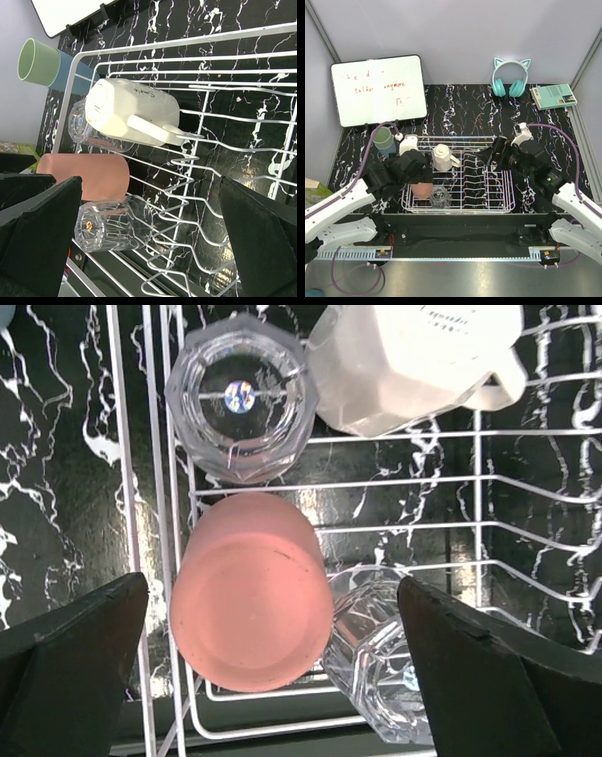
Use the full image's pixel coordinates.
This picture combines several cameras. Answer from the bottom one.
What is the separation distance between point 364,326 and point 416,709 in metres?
0.18

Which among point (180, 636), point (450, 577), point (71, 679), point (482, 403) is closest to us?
point (71, 679)

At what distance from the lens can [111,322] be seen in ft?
0.56

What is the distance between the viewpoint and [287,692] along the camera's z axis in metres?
0.31

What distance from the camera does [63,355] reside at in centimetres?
27.3

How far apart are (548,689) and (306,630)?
0.318 ft

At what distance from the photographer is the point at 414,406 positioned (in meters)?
0.19

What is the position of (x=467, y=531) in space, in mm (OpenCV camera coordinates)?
(122, 1, 325)

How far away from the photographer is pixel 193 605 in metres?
0.15

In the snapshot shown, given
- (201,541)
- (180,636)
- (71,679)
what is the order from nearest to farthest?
1. (71,679)
2. (180,636)
3. (201,541)

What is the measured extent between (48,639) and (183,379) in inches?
5.05

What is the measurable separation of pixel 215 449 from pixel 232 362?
1.46 inches

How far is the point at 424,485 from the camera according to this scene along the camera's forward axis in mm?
317

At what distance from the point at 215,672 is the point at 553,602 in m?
0.29

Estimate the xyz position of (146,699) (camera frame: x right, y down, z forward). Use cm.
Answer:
(-6.6, 7.2, 18.3)

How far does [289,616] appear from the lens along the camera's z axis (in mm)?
159

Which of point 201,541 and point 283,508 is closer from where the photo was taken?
point 201,541

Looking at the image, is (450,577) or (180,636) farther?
(450,577)

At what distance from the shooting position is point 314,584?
0.16 meters

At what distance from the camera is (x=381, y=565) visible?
0.32m

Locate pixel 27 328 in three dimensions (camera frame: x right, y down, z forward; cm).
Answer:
(-17.5, -13.0, 26.9)

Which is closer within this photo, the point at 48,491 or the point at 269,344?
the point at 269,344

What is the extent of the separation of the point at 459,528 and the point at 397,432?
0.274ft
